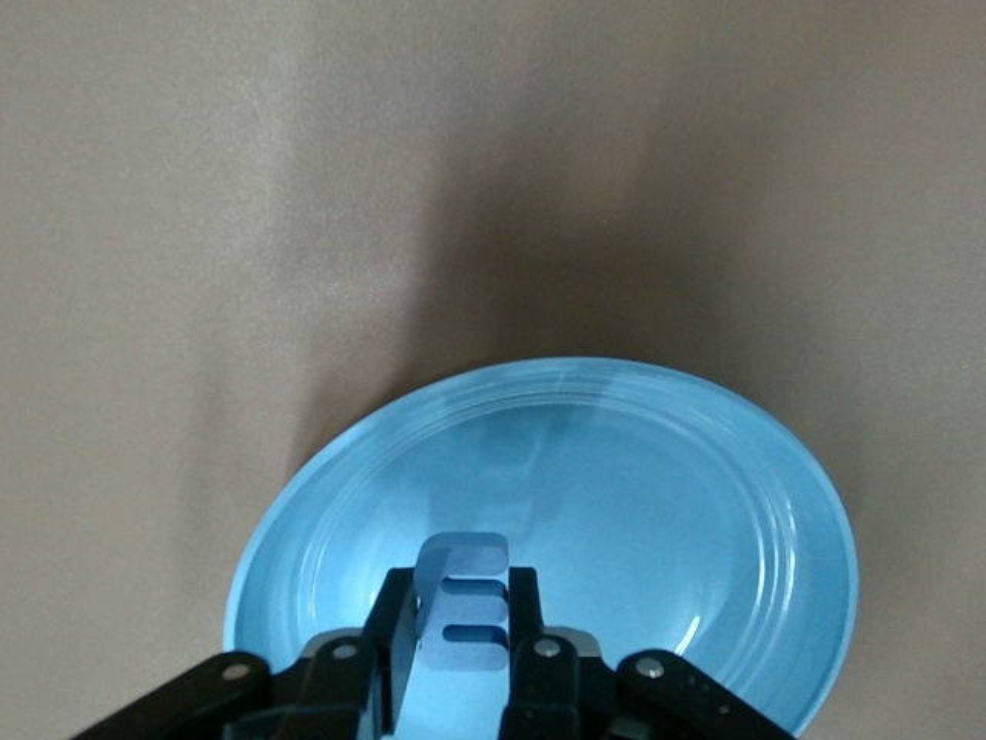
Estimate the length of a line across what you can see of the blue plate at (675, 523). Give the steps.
Actual size ≈ 17.1 cm
Opposite edges: (281, 494), (855, 564)
Apparent size = √((855 − 281)² + (564 − 494)²) = 578 px
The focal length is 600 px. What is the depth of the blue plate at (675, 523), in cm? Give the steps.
Distance from the camera = focal length × actual size ÷ apparent size = 600 × 17.1 ÷ 578 = 17.8 cm
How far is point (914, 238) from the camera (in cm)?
17.8
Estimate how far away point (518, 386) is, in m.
0.17
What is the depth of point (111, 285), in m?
0.16
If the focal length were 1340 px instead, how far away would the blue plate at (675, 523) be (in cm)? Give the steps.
Distance from the camera = focal length × actual size ÷ apparent size = 1340 × 17.1 ÷ 578 = 39.6 cm
